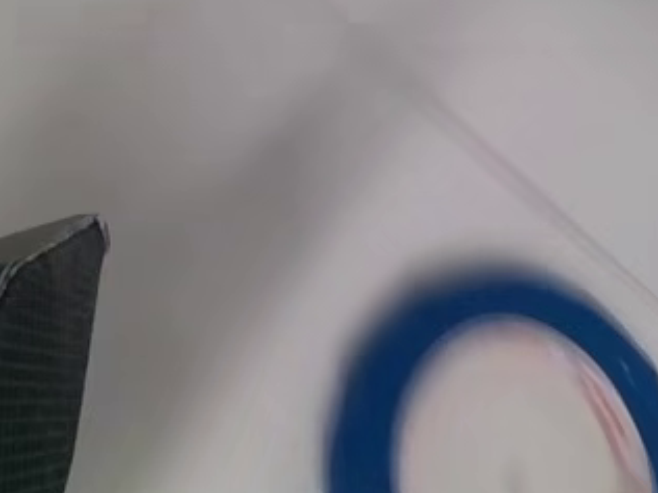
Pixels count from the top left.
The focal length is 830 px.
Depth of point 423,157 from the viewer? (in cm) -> 27.8
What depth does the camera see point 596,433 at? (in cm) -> 26.9
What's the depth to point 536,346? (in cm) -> 27.2
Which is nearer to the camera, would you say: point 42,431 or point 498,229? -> point 42,431
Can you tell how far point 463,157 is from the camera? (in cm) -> 28.5
